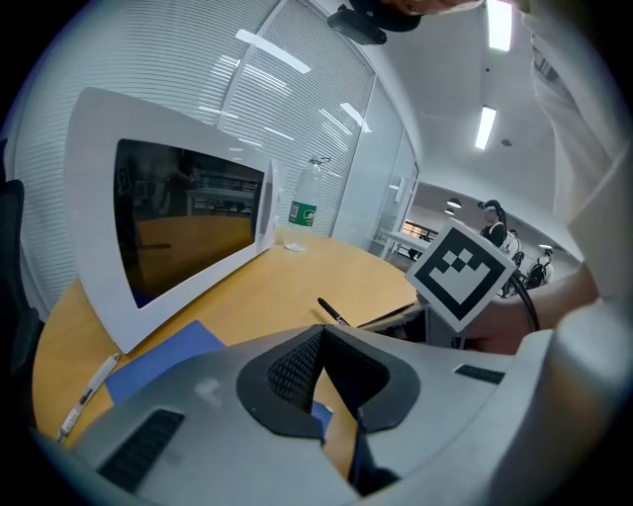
The camera's distance to point <304, 306> comes out to twenty-six centimetres.
The depth of point <316, 337> is nine centimetres.
Relative to the camera, point <438, 165> sits at a depth of two hundred eighty-six centimetres.
In this photo, of point <388, 210> and point <401, 235>, the more distant one is point <388, 210>.
In this image, the depth of point <300, 233> is roughly forty-nine centimetres.
